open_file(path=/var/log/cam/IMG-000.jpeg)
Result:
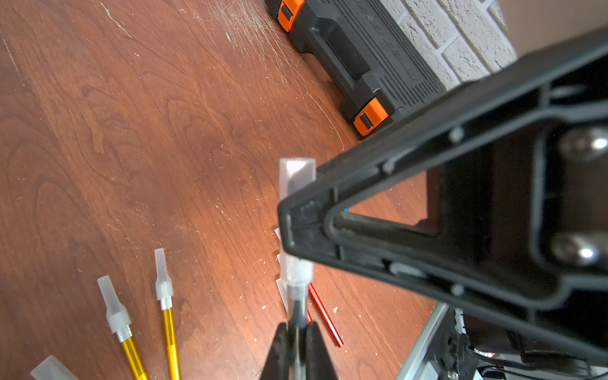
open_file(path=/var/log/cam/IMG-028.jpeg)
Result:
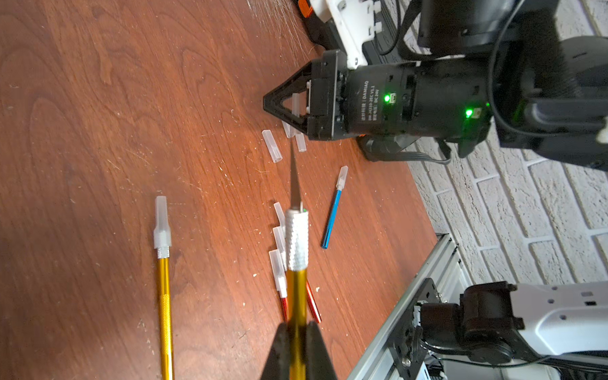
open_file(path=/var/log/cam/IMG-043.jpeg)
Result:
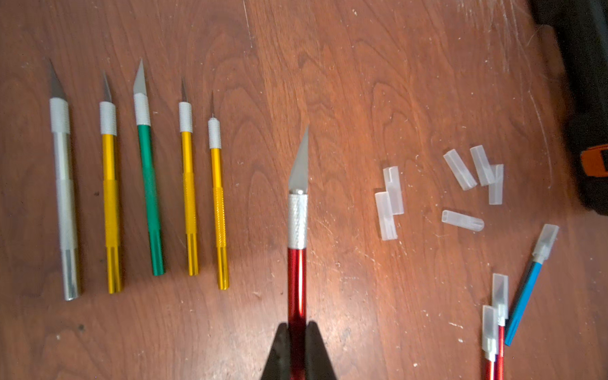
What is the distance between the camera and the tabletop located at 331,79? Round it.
Maybe 0.21 metres.
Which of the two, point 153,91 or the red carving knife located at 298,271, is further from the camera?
Farther: point 153,91
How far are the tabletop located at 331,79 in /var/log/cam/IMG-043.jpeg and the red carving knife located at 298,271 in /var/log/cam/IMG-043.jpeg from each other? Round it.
Around 0.18 metres, point to point.
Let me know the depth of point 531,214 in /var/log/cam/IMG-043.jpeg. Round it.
That's 0.28 metres.
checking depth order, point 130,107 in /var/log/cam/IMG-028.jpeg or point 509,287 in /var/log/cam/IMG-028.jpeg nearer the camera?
Point 130,107 in /var/log/cam/IMG-028.jpeg is in front.
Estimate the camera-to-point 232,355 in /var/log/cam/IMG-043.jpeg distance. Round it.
0.16 metres.
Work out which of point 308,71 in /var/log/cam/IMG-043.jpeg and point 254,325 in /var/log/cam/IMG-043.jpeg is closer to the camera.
Point 254,325 in /var/log/cam/IMG-043.jpeg is nearer.
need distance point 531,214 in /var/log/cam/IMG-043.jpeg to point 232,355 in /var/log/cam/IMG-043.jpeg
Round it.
I get 0.36 metres.
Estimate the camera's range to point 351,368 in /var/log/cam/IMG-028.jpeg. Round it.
It's 0.28 metres away.
